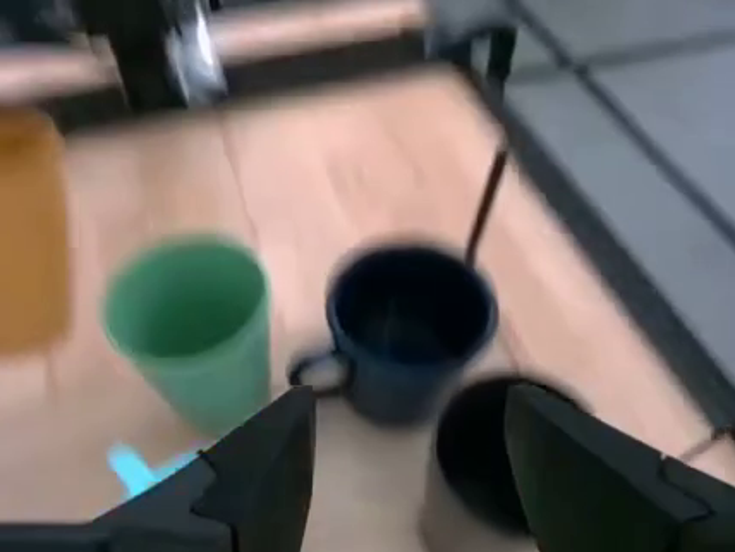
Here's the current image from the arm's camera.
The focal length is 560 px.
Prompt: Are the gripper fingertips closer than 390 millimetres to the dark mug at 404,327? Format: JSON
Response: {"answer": true}

